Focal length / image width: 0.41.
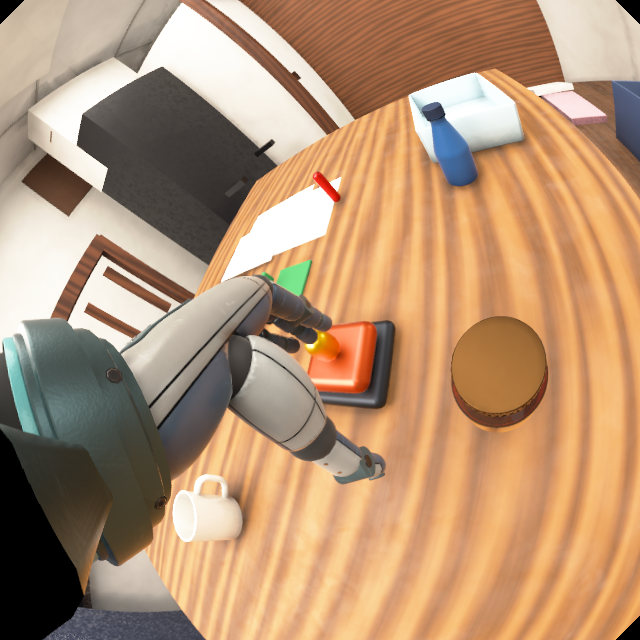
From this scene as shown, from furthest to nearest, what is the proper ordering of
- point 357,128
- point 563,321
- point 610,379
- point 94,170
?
point 94,170, point 357,128, point 563,321, point 610,379

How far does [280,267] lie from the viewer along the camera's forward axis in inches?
22.74

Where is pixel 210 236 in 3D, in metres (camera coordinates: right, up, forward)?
(-0.820, 0.625, 1.782)

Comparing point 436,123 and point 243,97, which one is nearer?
point 436,123

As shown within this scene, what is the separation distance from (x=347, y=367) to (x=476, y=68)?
2808 mm

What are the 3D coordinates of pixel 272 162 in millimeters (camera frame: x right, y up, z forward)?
(-418, 1386, 2000)

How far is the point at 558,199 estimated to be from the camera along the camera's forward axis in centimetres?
22.6

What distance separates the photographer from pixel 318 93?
1635 mm

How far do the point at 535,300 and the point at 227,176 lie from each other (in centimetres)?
196.7

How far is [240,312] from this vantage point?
0.302 ft

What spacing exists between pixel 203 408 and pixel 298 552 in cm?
32.8

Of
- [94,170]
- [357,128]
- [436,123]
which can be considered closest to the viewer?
[436,123]

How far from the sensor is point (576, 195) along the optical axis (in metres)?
0.206

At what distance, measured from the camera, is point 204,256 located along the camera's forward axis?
2.048 m

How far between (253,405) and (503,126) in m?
0.539

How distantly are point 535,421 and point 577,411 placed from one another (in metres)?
0.045

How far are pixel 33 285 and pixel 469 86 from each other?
280.6 centimetres

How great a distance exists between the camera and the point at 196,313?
0.078m

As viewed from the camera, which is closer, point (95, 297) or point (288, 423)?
point (288, 423)

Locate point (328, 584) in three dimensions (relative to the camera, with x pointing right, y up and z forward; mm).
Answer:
(10, -312, 197)

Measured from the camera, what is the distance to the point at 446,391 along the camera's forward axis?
0.803 ft

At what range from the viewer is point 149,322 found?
2.041 meters
